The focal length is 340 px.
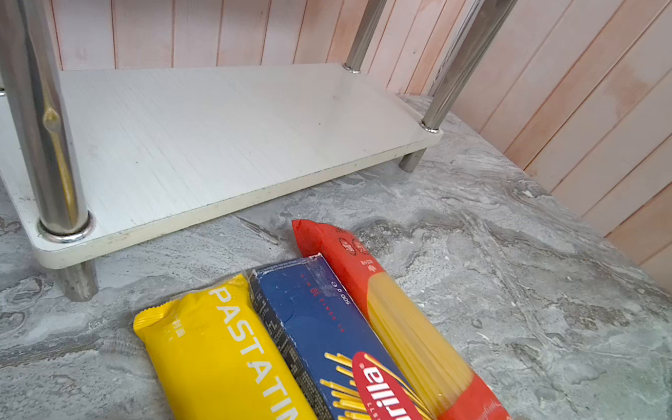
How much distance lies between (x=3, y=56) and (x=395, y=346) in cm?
27.8

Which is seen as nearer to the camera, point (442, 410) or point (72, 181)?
point (72, 181)

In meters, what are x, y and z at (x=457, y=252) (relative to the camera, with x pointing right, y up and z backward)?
(0.149, -0.053, -0.453)

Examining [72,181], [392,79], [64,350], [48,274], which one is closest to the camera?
[72,181]

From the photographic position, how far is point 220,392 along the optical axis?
19.4 centimetres

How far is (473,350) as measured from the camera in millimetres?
342

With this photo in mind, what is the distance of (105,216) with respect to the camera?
0.211 metres

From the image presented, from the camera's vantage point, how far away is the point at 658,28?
64.4 centimetres

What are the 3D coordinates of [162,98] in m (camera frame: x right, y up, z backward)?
(-0.172, 0.101, -0.331)

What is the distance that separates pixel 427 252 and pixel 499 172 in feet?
1.128

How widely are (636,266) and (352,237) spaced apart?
0.540 m

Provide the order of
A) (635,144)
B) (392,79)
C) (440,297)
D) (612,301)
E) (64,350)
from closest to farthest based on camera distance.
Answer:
(64,350)
(440,297)
(612,301)
(635,144)
(392,79)

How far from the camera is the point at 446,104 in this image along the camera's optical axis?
1.635 feet

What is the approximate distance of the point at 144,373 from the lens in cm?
21.0

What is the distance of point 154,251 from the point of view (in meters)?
0.281

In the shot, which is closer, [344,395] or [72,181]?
[72,181]

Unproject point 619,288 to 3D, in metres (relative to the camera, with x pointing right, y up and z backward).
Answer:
(0.400, -0.110, -0.542)

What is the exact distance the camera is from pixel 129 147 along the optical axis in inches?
10.46

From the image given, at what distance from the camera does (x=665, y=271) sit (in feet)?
2.132

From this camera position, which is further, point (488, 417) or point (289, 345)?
point (488, 417)

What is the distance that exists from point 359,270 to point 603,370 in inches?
11.99

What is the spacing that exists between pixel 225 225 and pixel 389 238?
0.631ft

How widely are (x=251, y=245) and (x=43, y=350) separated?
179 millimetres
